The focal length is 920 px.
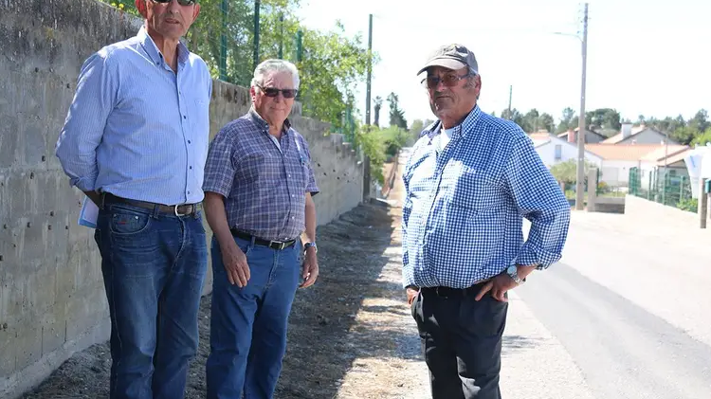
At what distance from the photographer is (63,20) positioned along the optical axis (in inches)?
216

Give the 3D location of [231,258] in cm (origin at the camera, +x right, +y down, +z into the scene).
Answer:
(-62, 29, 458)

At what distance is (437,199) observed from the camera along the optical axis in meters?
4.00

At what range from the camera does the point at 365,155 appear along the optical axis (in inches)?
1337

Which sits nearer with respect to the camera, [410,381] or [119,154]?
[119,154]

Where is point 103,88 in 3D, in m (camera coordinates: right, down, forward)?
(-1.03, -0.45, 3.76)

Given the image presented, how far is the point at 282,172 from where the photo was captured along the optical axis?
15.9 ft

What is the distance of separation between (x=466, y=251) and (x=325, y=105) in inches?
714

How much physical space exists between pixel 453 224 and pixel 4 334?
2.48 meters

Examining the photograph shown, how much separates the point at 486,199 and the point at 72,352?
313cm

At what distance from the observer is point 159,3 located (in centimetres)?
399

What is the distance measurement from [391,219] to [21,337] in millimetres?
22651

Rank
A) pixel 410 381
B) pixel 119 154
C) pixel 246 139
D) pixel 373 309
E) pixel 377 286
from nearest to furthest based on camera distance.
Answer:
pixel 119 154, pixel 246 139, pixel 410 381, pixel 373 309, pixel 377 286

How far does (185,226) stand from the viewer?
399cm

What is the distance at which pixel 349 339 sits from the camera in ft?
27.2

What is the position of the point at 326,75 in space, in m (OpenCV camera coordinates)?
(-0.69, -2.96, 21.89)

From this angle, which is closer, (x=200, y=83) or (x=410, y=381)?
(x=200, y=83)

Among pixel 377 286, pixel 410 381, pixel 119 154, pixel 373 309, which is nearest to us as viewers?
pixel 119 154

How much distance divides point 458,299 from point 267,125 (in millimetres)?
1509

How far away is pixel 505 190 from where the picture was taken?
3946 millimetres

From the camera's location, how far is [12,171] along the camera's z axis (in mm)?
4858

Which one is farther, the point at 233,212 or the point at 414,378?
the point at 414,378

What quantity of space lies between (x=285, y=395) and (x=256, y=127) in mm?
2082
